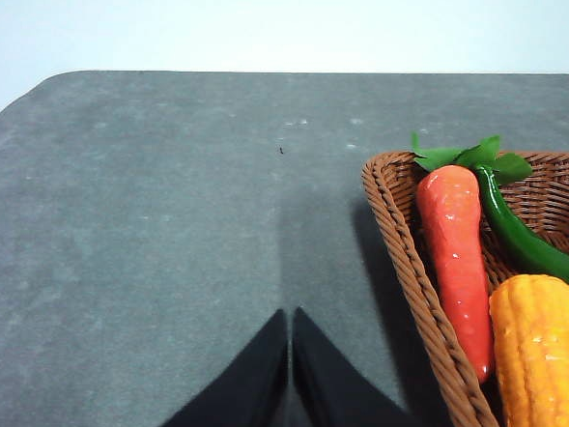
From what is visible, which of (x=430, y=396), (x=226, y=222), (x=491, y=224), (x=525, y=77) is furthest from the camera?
(x=525, y=77)

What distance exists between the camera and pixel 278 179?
428 millimetres

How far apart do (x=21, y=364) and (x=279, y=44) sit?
579 millimetres

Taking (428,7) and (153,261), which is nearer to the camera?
(153,261)

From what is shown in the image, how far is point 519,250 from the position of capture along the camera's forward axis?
0.941 ft

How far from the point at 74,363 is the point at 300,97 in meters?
0.47

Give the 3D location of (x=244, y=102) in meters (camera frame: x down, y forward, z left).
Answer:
(-0.152, 0.605, 0.054)

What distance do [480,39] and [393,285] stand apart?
1.857ft

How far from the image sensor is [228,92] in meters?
0.64

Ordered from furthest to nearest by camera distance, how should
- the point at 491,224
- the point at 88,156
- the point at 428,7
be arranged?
the point at 428,7
the point at 88,156
the point at 491,224

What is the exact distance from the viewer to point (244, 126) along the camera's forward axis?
534mm

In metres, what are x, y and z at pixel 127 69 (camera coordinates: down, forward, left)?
(-0.228, 0.703, 0.248)

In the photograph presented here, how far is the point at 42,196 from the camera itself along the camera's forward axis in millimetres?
395

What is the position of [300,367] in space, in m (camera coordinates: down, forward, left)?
(0.034, 0.096, -0.004)

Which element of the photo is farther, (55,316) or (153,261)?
(153,261)

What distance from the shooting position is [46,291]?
29.8 cm

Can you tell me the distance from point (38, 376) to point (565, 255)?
31.9 centimetres

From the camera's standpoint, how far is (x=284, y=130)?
524mm

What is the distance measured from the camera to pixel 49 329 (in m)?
0.27

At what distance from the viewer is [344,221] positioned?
37.0 centimetres

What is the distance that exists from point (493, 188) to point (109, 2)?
60.0 centimetres

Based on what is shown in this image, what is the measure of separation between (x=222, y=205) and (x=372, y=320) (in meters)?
0.17

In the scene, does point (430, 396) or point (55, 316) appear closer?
point (430, 396)
